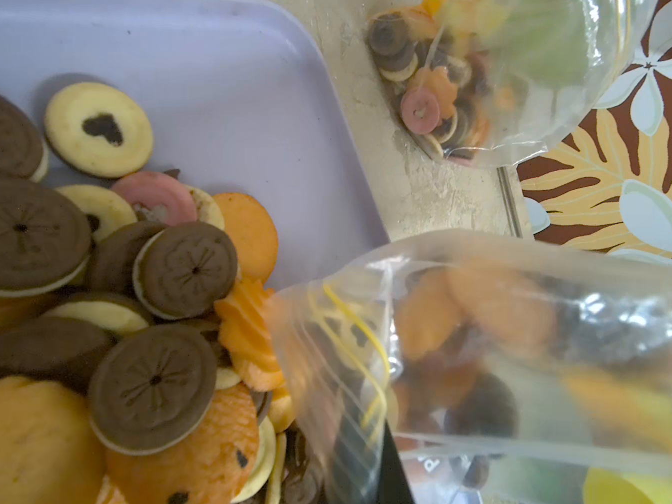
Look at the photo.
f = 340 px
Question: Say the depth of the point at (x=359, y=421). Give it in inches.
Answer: About 3.0 inches

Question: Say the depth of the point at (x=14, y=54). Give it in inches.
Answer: About 4.5 inches

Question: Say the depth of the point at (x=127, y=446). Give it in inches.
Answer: About 3.5 inches

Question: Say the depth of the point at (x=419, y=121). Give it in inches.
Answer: About 10.4 inches

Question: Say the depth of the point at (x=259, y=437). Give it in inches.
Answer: About 5.1 inches

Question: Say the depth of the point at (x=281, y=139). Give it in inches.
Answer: About 7.3 inches

